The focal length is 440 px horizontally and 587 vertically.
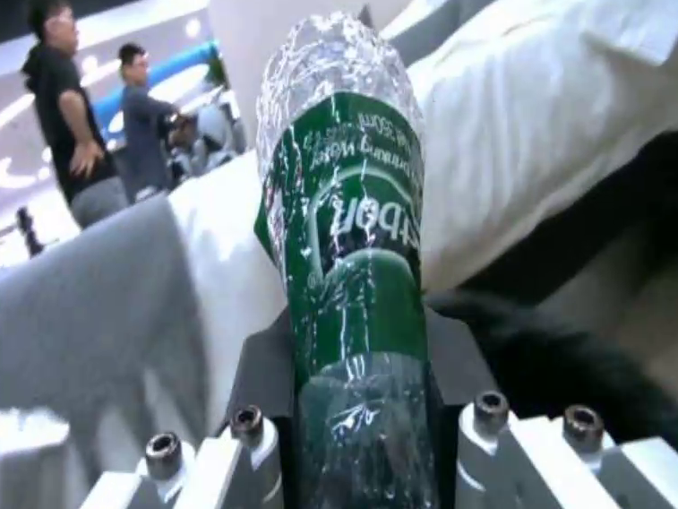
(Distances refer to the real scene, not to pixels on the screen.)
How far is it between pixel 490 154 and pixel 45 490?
0.650 meters

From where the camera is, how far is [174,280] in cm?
49.0

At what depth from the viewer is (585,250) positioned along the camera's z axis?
34.52 inches

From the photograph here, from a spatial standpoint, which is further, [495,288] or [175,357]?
[495,288]

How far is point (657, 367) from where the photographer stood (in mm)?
870

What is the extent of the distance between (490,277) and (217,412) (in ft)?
1.556

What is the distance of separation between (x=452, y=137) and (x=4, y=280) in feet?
1.940

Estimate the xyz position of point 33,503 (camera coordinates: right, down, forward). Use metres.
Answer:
(-0.123, 0.075, 0.169)

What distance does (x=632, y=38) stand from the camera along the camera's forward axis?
0.754 m

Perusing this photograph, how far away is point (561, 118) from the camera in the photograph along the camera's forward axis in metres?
0.748

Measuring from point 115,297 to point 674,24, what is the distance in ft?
2.804

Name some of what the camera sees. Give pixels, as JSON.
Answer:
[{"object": "green label", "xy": [345, 218]}]

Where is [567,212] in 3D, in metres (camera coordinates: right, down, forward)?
(0.417, -0.057, 0.831)

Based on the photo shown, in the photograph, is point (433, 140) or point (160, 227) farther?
point (433, 140)

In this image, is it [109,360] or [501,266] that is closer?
[109,360]

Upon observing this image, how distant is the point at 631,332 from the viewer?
3.264ft

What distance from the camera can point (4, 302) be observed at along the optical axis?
0.440m

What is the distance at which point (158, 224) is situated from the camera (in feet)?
1.660
